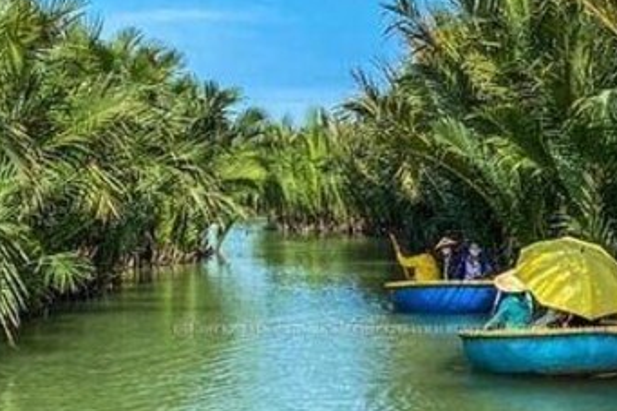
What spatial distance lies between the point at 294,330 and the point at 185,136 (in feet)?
52.2

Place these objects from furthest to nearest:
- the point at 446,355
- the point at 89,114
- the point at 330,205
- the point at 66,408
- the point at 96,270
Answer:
the point at 330,205, the point at 96,270, the point at 89,114, the point at 446,355, the point at 66,408

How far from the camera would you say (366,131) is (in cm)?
3287

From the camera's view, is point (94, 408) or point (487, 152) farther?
point (487, 152)

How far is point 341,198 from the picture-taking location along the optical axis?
5206 cm

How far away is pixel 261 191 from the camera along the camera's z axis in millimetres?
53655

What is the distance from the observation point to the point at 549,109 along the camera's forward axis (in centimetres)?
1870

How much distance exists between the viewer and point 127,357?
1676cm

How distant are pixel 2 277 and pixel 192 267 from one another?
64.9 feet

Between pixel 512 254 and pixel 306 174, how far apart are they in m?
29.9

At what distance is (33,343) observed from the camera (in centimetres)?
1832

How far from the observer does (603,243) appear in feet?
61.9

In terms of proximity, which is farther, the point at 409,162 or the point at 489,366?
the point at 409,162

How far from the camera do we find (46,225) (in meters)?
21.2

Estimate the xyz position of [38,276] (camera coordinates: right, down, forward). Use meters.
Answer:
(-4.07, 1.06, 20.40)

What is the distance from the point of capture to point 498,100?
20958 millimetres

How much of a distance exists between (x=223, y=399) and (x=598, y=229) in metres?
7.43

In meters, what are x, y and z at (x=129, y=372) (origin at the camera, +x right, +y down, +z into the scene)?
(-2.05, 1.91, 15.46)

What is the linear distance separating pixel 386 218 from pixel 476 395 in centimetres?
2651

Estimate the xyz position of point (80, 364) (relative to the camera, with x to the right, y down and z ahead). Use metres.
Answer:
(-2.72, 1.90, 16.15)

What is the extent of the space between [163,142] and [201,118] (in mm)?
8045

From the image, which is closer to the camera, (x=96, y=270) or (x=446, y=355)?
(x=446, y=355)

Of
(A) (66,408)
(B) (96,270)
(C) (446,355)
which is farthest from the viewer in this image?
(B) (96,270)
